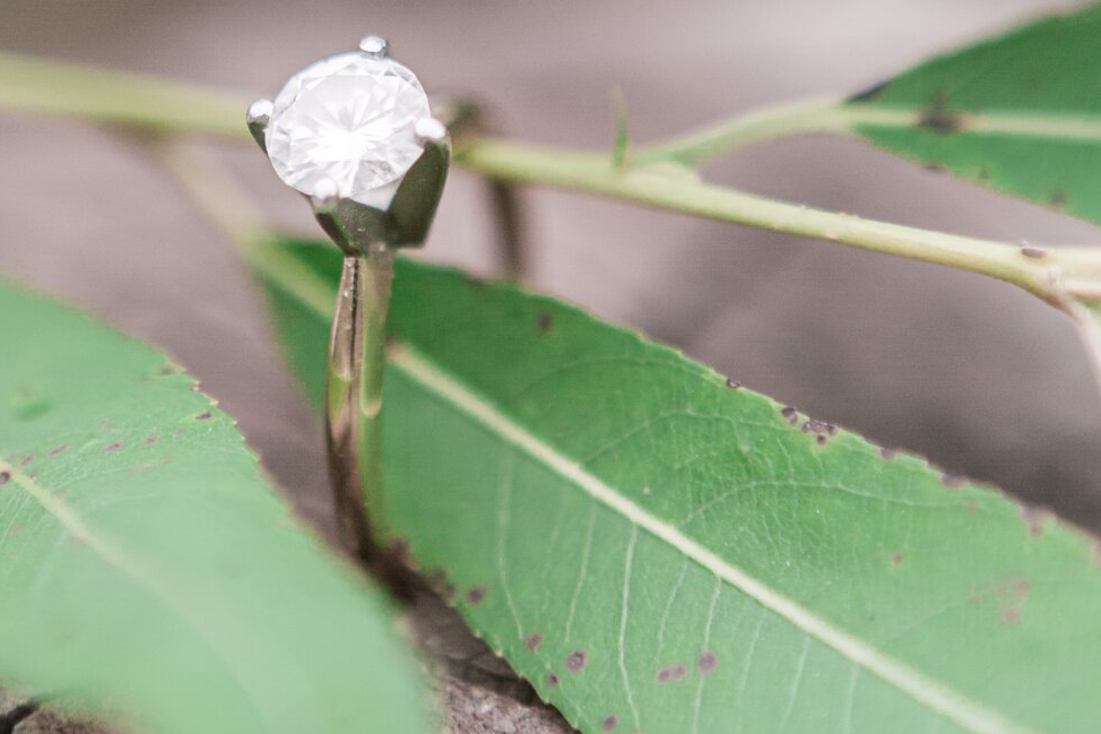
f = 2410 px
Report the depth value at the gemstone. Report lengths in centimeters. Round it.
10

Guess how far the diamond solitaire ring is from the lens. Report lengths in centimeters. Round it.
10

